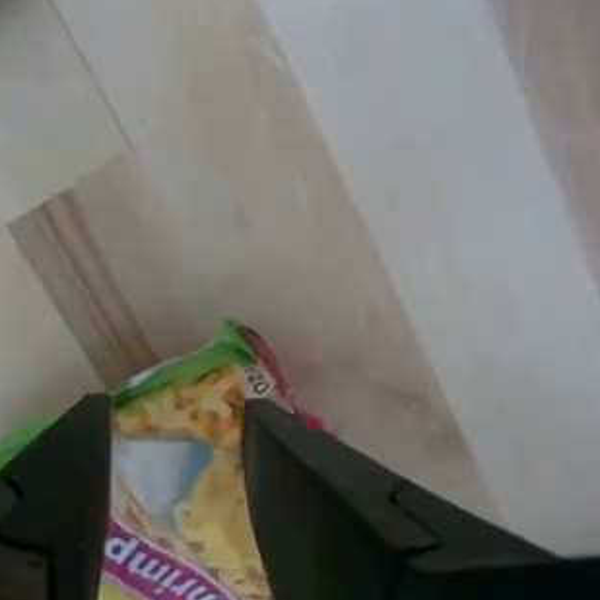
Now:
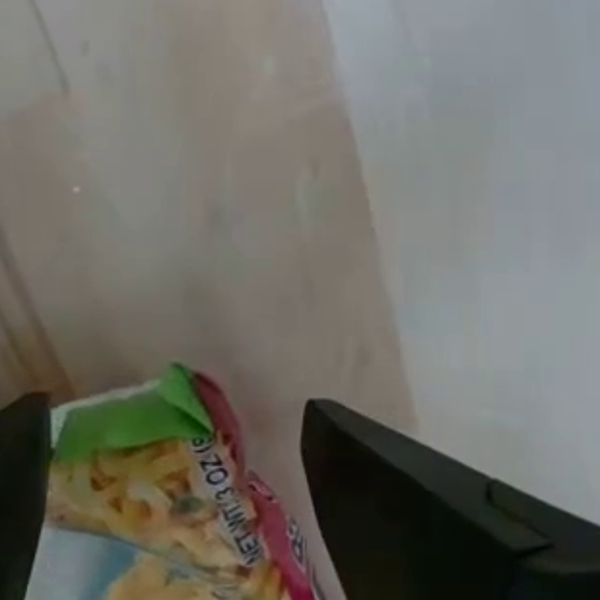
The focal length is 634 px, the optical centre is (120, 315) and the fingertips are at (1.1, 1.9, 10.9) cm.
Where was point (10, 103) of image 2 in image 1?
[97, 163]
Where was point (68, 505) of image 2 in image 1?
[162, 424]
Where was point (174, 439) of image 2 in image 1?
[228, 365]
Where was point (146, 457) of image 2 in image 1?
[211, 380]
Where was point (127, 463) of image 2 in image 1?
[199, 386]
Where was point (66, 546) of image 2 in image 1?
[161, 452]
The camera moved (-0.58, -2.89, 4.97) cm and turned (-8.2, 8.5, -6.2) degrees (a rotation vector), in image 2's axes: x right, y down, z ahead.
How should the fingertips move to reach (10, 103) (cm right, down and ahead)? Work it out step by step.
Same point in image 1: (97, 163)
Lens distortion: small
Corrected for the turn = (97, 163) rotated by (8.2, -8.5, 6.2) degrees = (21, 53)
Disparity in y = 53 − 103 = -50 px
Pixels from centre = 53 − 315 = -262 px
Depth = (focal length × move down − pixels from centre × move ahead) / disparity = (634 × (-2.89) − (-262) × 4.97) / (-50) = (-1832.26 − (-1302.14)) / (-50) = -530.12 / (-50) = 10.6 cm
Right of the camera = (x − centre x) × depth / focal length = (10 − 120) × 10.6 / 634 = -1.8 cm
Down from the camera = (y − centre y) × depth / focal length = (103 − 315) × 10.6 / 634 = -3.5 cm
From the fingertips = (right, down, depth) − fingertips = (-1.8, -3.5, 10.6) − (1.1, 1.9, 10.9) = (-2.9, -5.4, -0.3) cm
Would closing now pinch that exact spot? no
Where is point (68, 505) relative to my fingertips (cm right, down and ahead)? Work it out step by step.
Same point in image 1: (162, 424)
Lens distortion: small
Corrected for the turn = (162, 424) rotated by (8.2, -8.5, 6.2) degrees = (61, 331)
Disparity in y = 331 − 505 = -174 px
Pixels from centre = 331 − 315 = 16 px
Depth = (focal length × move down − pixels from centre × move ahead) / disparity = (634 × (-2.89) − 16 × 4.97) / (-174) = (-1832.26 − 79.52) / (-174) = -1911.78 / (-174) = 11.0 cm
Right of the camera = (x − centre x) × depth / focal length = (68 − 120) × 11.0 / 634 = -0.9 cm
Down from the camera = (y − centre y) × depth / focal length = (505 − 315) × 11.0 / 634 = 3.3 cm
From the fingertips = (right, down, depth) − fingertips = (-0.9, 3.3, 11.0) − (1.1, 1.9, 10.9) = (-2.0, 1.4, 0.1) cm
Would closing now pinch that exact spot? maybe
